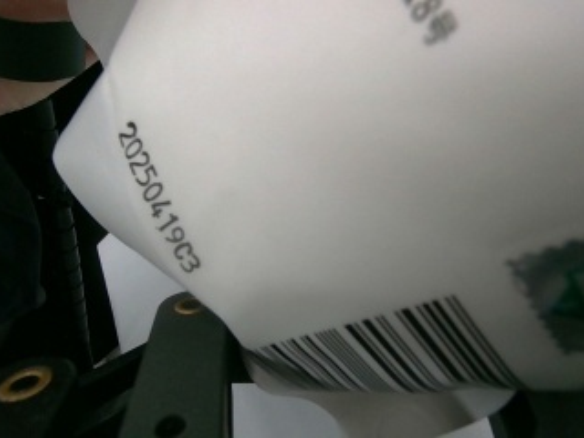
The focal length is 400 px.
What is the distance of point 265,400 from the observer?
6.64 inches

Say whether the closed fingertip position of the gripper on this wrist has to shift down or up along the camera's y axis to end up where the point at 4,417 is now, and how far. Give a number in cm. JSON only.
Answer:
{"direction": "down", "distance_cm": 2.3}

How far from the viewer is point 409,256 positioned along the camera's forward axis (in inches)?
2.01

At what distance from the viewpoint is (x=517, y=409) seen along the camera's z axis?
6.1 centimetres

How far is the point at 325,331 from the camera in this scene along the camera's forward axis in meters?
0.063

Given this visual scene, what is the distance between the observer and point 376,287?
5.5 cm

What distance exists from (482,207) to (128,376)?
71 millimetres

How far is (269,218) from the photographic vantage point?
5.8cm

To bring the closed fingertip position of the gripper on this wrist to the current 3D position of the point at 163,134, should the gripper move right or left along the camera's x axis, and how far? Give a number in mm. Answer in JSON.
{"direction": "left", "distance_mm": 33}

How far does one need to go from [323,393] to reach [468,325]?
0.035m

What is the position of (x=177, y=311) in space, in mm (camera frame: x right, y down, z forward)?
(-24, 19, 84)

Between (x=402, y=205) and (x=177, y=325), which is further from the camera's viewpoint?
(x=177, y=325)

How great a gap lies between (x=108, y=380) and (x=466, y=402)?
6.5 centimetres

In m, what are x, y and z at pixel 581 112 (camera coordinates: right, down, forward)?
(0.029, -0.011, 0.038)

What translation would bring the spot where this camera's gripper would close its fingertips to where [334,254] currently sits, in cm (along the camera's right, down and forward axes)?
(-0.7, -0.1, -5.6)

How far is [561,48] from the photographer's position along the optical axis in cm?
4.1

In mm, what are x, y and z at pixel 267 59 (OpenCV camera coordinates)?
(-3, -20, 50)

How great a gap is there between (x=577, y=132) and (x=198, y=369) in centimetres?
6.4

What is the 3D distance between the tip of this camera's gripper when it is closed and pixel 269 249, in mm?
54

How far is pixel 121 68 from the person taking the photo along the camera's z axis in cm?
6.4

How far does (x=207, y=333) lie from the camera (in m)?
0.077

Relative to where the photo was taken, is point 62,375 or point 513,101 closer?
point 513,101

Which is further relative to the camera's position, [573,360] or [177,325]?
[177,325]

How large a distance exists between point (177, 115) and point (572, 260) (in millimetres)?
55

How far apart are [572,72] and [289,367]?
0.063 metres
